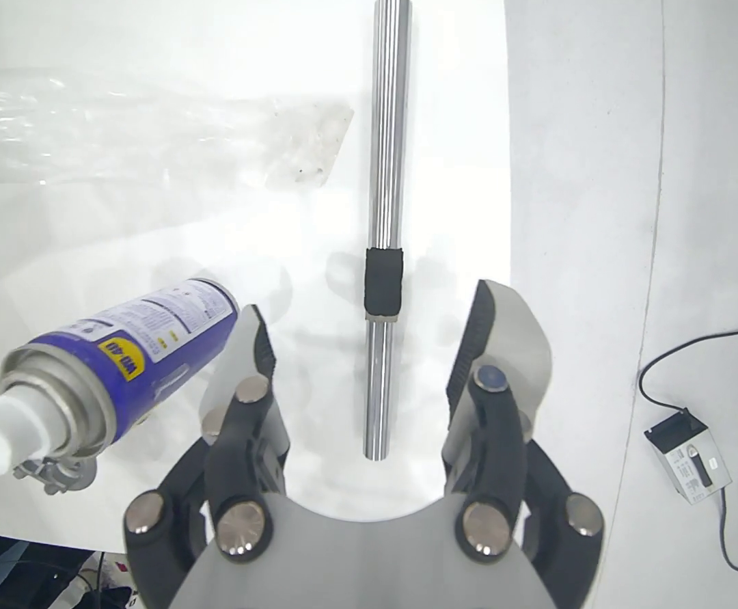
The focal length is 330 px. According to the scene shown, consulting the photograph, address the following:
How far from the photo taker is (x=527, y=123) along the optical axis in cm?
68.2

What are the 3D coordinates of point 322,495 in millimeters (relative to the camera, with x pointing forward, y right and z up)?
(226, -33, -130)

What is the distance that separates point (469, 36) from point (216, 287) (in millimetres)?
178

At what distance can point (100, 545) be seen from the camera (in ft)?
0.892

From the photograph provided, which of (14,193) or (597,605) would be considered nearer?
(14,193)

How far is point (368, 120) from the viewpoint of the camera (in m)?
0.153

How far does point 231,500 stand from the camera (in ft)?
0.206

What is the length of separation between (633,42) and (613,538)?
1259mm

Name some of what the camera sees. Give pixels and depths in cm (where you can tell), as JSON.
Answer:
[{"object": "crumpled clear plastic bag", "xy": [122, 126]}, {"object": "white nozzle", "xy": [11, 433], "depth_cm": 8.9}]

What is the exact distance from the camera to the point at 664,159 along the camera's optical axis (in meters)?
0.661

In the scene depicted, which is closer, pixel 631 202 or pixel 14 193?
pixel 14 193

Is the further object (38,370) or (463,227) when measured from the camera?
(463,227)

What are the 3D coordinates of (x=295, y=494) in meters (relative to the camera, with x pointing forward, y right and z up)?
(0.230, -0.052, -0.132)

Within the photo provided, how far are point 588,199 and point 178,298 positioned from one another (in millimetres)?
824

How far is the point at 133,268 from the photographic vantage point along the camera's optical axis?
0.625 feet

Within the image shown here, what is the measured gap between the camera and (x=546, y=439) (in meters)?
0.845

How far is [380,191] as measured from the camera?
15.8cm
